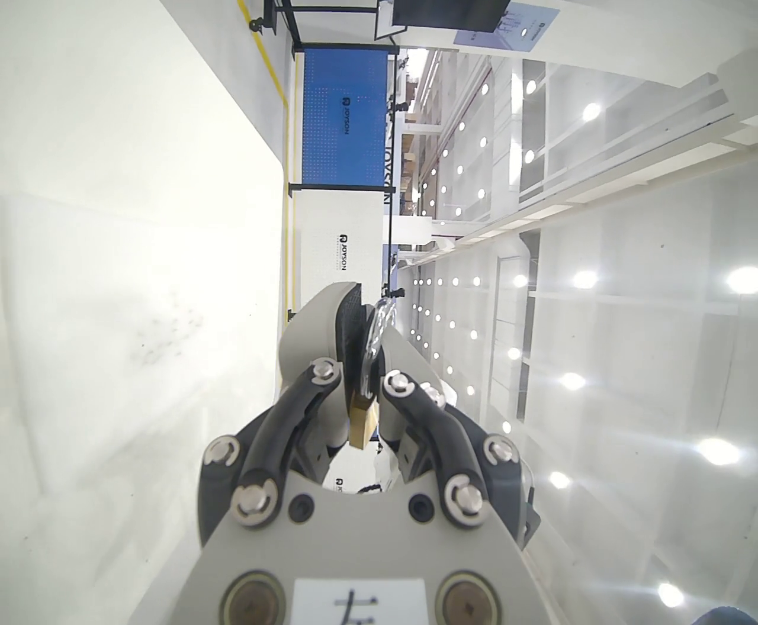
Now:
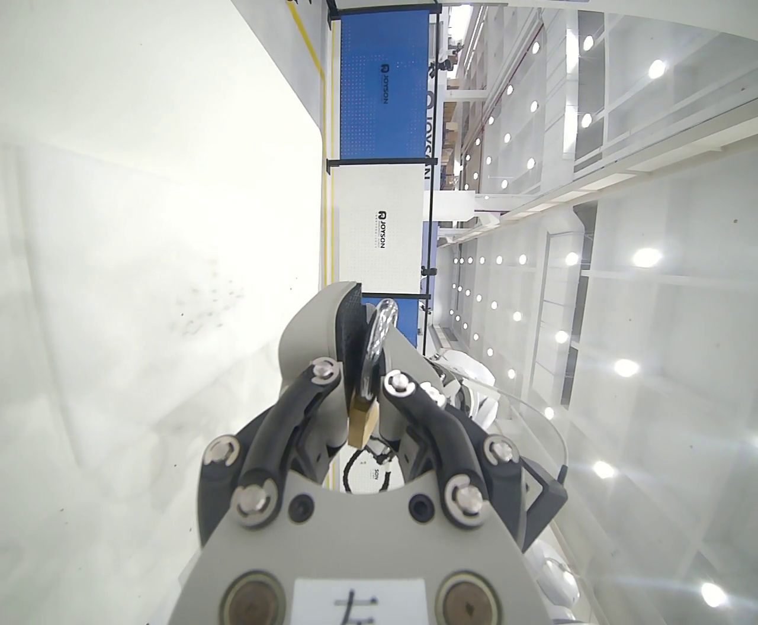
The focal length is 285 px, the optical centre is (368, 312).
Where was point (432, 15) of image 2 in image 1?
[391, 55]
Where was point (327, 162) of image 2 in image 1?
[289, 186]
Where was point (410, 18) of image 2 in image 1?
[370, 56]
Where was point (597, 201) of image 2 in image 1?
[540, 229]
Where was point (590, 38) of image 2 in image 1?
[532, 82]
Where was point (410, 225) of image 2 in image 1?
[371, 248]
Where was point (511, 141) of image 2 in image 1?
[464, 172]
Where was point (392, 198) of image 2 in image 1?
[353, 222]
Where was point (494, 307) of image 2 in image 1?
[452, 326]
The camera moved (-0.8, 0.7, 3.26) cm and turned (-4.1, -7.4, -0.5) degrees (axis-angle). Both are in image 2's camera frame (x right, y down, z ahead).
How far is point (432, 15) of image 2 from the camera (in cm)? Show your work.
Match in image 1: (391, 55)
Lens distortion: too large to triangulate
Depth by eye: about 251.7 cm
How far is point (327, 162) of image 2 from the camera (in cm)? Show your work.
Match in image 1: (289, 186)
Lens distortion: small
Corrected for the turn = (289, 186) rotated by (4.1, 7.4, 0.5) degrees = (327, 164)
Parallax in y = 164 - 162 = 2 px, too small to triangulate
Depth by eye: about 293.3 cm
